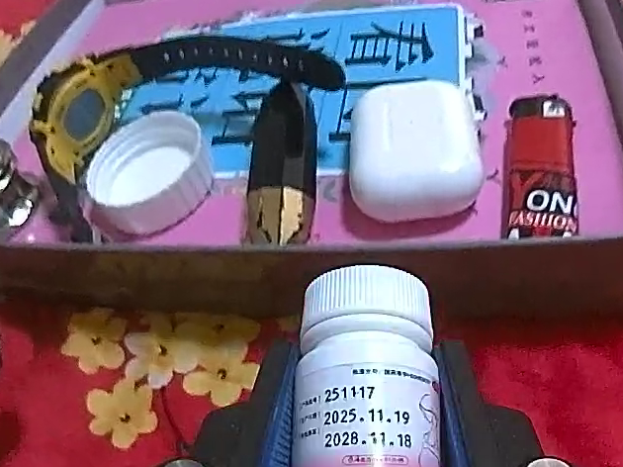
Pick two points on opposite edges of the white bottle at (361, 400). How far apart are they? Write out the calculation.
Actual size ~ 2.4 cm
Opposite edges: (295, 400), (438, 400)
Size in the image = 438 - 295 = 143 px
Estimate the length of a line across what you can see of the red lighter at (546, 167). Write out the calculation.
Actual size ~ 2.3 cm
Opposite edges: (504, 167), (574, 167)
Size in the image = 574 - 504 = 70 px
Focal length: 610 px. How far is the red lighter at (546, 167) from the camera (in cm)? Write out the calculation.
Distance from the camera = focal length * actual size / size in the image = 610 * 2.3 / 70 = 20.0 cm
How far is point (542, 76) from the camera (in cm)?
24.1
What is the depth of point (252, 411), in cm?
9.3
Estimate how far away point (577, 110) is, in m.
0.223
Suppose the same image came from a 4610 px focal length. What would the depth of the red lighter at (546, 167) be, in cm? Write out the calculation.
Distance from the camera = focal length * actual size / size in the image = 4610 * 2.3 / 70 = 151.5 cm
